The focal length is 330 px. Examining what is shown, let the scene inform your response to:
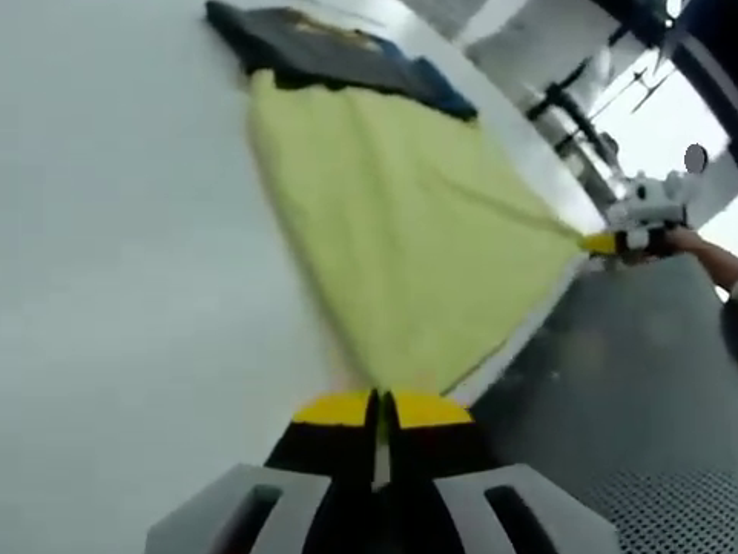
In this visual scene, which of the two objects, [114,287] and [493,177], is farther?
[493,177]

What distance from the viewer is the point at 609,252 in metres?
0.331

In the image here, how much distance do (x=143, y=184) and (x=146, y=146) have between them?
30 mm

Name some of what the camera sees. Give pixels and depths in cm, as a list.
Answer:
- yellow garment (395, 238): 19.3 cm
- dark garment (319, 49): 27.6 cm

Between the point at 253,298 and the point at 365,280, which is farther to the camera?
the point at 365,280

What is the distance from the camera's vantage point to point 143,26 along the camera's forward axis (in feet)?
0.591

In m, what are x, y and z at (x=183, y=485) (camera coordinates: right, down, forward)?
(-0.068, 0.078, 0.087)

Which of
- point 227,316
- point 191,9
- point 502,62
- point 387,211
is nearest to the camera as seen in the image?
point 227,316

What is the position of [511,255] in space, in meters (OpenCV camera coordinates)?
(0.125, -0.018, 0.266)

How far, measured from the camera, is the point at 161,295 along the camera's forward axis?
11.7cm

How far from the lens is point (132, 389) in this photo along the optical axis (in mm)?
94

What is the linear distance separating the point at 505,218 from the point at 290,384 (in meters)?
0.255

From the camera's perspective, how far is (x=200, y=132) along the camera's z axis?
166 millimetres

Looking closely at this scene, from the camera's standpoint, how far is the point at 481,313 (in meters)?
0.204

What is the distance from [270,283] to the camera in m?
0.149

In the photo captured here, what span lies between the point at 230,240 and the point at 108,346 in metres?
0.078

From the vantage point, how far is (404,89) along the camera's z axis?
0.316 m

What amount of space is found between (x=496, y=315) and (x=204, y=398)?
0.184 metres
